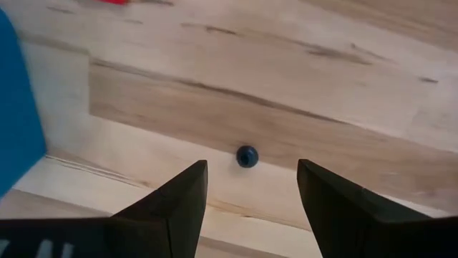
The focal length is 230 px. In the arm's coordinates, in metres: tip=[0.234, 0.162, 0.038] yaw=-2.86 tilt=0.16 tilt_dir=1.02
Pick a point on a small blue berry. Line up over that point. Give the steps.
Small blue berry: at (247, 155)
Going straight down, the gripper lands at: (258, 123)
Gap right in the picture ≈ -0.007 m
Gap up in the picture ≈ -0.021 m
Picture right, in the arm's axes = (cos(yaw), sin(yaw)) = (cos(-2.86), sin(-2.86)) = (-0.961, -0.278)
Picture up, in the arm's axes = (-sin(yaw), cos(yaw)) = (0.278, -0.961)
Move = gap right × picture right + gap up × picture up = -0.007 × (-0.961, -0.278) + (-0.021) × (0.278, -0.961) = (0.001, 0.022) m
Target = tip + move = (0.234, 0.162) + (0.001, 0.022) = (0.235, 0.184) m
Distance to move = √(0.001² + 0.022²) = 0.022 m
Lined up already (within 0.02 m)? 0.022 ≥ 0.02, so no
